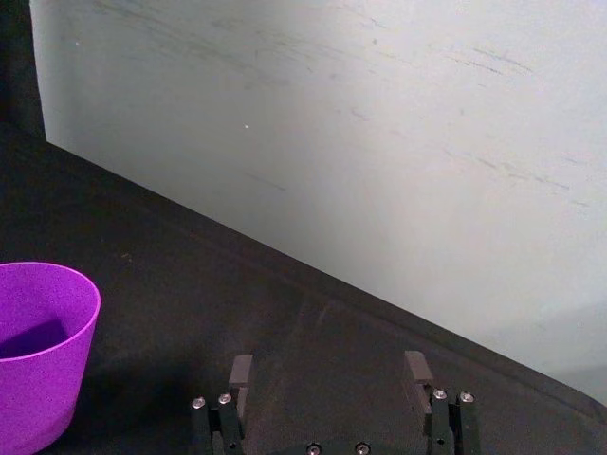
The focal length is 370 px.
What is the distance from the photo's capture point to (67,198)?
1.300ft

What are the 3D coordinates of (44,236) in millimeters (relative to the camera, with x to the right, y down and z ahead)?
(-238, 8, 340)

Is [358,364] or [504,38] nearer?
[358,364]

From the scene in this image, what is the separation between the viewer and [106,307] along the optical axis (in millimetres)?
300

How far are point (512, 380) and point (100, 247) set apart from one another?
42.0cm

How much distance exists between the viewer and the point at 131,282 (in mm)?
326

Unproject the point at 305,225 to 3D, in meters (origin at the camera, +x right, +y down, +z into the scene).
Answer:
(0.006, -0.006, 0.745)

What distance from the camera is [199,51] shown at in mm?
685

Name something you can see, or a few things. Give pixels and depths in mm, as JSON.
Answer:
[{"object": "cup", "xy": [38, 342], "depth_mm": 216}]

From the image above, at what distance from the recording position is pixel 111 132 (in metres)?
0.82

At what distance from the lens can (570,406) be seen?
361 millimetres

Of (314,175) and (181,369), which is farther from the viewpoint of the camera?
(314,175)

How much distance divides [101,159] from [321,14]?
0.58m

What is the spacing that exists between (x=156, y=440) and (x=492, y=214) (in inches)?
23.31

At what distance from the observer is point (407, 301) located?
2.418 feet

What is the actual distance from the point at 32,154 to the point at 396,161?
529 mm

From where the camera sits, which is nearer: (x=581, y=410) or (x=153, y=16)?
(x=581, y=410)

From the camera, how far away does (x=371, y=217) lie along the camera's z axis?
2.285 feet
